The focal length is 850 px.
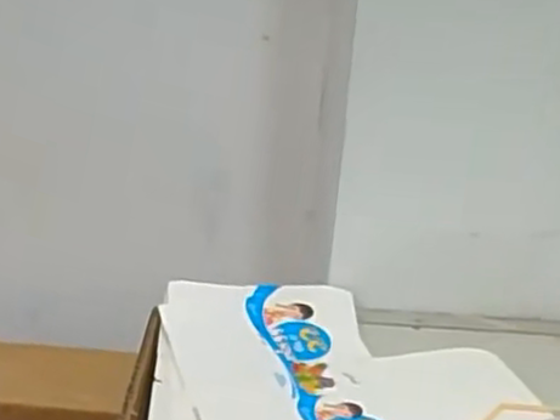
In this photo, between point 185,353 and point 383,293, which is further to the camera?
point 383,293

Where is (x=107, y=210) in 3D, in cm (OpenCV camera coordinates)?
(-22.6, 0.1, 109.9)

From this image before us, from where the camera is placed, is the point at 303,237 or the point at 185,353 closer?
the point at 185,353

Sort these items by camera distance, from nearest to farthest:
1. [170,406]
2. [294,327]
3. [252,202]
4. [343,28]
[170,406] < [294,327] < [343,28] < [252,202]

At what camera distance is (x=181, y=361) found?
2.170ft

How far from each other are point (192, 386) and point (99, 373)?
263 millimetres

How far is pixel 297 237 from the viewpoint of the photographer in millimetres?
958

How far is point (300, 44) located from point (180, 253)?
0.30 metres

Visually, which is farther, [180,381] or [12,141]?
[12,141]

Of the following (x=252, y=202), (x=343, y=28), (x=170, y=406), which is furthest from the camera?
(x=252, y=202)

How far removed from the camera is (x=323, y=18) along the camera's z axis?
2.935 ft

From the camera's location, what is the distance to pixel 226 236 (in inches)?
40.58

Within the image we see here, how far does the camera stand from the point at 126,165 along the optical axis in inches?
42.58

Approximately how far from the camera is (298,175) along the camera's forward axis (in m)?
0.98

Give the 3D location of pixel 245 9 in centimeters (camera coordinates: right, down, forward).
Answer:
(-3.9, -21.8, 94.6)

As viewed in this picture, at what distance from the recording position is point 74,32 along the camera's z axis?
101.2cm

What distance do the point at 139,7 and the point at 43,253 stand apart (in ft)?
1.14

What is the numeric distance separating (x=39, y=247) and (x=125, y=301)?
5.53 inches

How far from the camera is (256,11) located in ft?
3.08

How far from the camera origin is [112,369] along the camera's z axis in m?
0.86

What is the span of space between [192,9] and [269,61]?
10.4 cm

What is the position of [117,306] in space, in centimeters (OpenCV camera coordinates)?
(-21.2, 12.5, 108.2)

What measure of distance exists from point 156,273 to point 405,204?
37.4 cm
